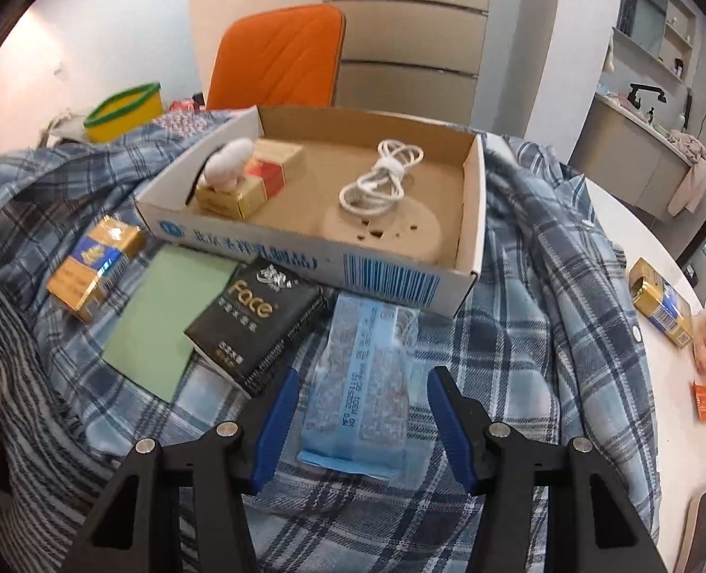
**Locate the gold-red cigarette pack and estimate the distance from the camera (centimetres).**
(268, 174), 21.2 centimetres

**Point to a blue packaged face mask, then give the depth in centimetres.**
(364, 380), 10.2 centimetres

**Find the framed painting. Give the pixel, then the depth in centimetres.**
Not in the image.

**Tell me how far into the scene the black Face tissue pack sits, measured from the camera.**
13.8 centimetres.

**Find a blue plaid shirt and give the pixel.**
(546, 270)

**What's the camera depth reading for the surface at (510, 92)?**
100.1 centimetres.

